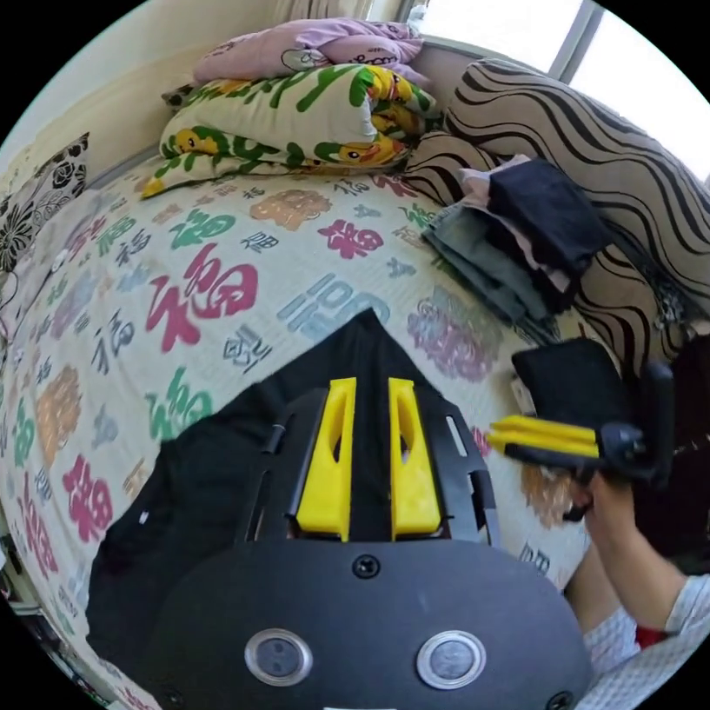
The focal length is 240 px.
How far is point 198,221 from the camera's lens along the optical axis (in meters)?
0.495

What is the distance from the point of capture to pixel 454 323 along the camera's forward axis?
42.6 cm

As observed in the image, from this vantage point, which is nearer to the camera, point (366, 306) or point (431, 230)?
point (366, 306)

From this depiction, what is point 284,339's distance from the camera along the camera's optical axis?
1.200 feet

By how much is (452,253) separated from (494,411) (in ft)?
1.136

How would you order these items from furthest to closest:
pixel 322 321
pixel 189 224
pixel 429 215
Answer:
pixel 429 215 > pixel 189 224 > pixel 322 321

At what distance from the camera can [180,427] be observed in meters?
0.285

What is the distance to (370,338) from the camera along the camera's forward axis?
0.375 metres

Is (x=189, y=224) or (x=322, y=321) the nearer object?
(x=322, y=321)

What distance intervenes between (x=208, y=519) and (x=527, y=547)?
469 millimetres

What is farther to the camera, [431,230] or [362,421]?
[431,230]

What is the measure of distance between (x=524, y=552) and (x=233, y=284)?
67.0cm

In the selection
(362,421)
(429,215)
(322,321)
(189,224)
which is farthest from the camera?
(429,215)

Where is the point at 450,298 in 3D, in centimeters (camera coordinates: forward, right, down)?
(45.7, 18.8, -11.5)

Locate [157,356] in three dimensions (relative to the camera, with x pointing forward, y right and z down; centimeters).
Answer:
(32.8, -32.3, -0.4)

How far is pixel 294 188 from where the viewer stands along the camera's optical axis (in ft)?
1.967

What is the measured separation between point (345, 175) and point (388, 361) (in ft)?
2.189

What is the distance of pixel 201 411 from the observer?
29.9 centimetres

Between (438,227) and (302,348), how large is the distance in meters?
0.397

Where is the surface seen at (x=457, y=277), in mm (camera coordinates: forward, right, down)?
(492, 221, -172)

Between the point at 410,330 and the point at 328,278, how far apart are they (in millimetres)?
176

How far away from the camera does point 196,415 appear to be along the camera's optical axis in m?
0.296

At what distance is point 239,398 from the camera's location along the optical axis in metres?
0.311
